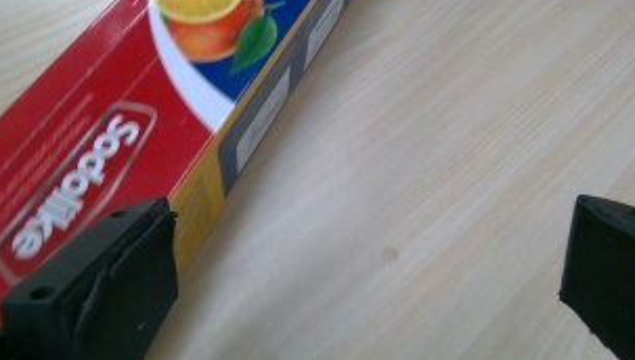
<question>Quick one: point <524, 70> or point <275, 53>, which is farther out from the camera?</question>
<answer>point <524, 70></answer>
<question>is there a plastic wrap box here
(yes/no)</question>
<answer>yes</answer>
